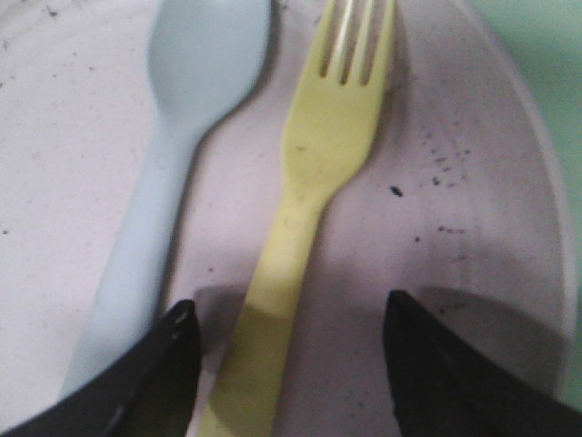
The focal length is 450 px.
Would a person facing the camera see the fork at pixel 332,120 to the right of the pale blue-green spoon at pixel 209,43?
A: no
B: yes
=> A
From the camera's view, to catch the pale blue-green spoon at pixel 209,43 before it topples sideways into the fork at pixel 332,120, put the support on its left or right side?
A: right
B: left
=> A
